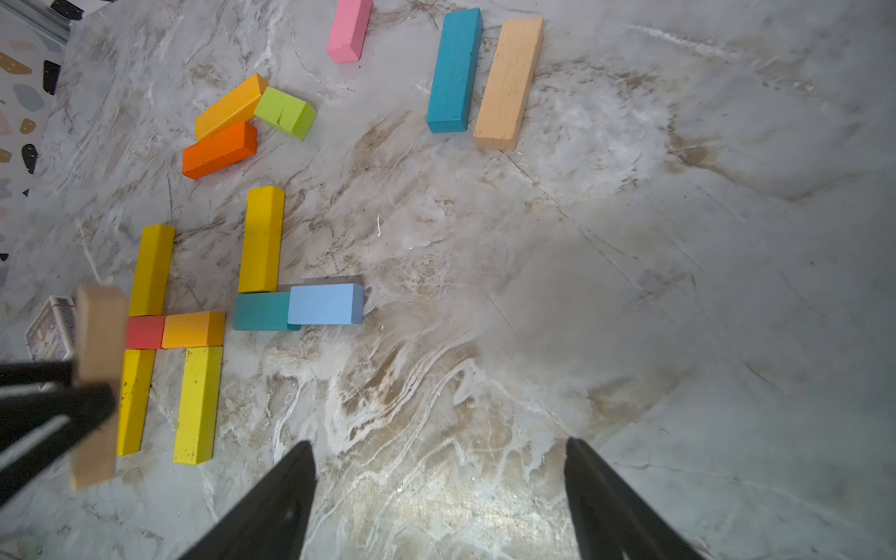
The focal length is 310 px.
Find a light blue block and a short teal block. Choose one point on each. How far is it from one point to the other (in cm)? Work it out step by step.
Light blue block: at (325, 304), depth ≈ 24.0 cm
Short teal block: at (262, 311), depth ≈ 25.9 cm
Offset in the image plane ≈ 6.0 cm
Depth offset = 25.9 - 24.0 = 1.9 cm
Straight-line distance = √(offset in the image plane² + depth offset²) = √(6.0² + 1.9²) = 6.3 cm
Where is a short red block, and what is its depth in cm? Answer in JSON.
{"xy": [145, 332], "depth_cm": 30.5}
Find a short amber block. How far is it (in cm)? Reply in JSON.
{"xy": [192, 329], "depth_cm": 28.3}
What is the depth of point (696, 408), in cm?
16.8
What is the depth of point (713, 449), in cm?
16.3
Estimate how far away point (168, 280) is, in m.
0.33
